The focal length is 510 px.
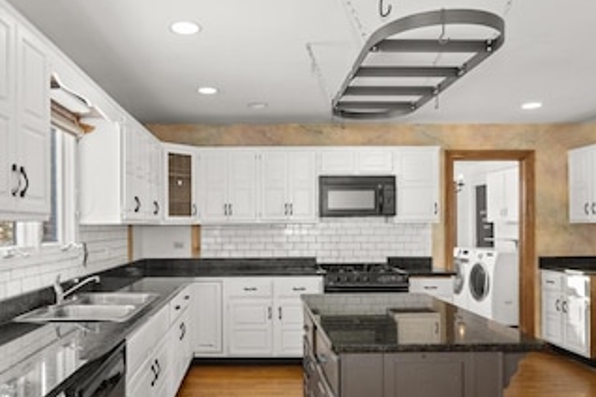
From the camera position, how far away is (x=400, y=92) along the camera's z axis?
7.53 ft

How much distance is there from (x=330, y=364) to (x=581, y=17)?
2336 mm

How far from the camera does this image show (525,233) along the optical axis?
5774mm

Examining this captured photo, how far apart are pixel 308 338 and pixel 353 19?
1842mm

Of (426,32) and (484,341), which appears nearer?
(484,341)

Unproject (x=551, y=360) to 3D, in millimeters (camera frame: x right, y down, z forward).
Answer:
(2495, 1628, 5244)

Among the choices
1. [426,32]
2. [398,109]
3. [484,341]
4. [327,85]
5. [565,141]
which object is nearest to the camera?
[484,341]

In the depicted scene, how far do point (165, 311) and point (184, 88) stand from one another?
6.10 ft

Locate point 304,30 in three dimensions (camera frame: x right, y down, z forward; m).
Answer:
(0.02, -0.95, 2.99)

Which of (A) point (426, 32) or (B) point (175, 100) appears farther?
(B) point (175, 100)

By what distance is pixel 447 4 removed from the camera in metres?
2.69

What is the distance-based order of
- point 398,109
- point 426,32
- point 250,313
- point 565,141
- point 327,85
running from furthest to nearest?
point 565,141 → point 250,313 → point 327,85 → point 426,32 → point 398,109

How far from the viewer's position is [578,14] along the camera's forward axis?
9.63 ft

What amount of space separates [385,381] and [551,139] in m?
4.75

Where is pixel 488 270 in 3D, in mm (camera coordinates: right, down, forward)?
(2264, 891, 6358)

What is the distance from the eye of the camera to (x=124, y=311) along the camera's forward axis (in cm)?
284

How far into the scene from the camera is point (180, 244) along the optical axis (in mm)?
5401

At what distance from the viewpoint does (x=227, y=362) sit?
195 inches

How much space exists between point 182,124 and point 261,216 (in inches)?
53.4

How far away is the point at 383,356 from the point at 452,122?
4.17m

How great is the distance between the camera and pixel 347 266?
5.54 meters

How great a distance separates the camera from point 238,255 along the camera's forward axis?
5.49 m

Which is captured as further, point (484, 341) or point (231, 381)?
point (231, 381)
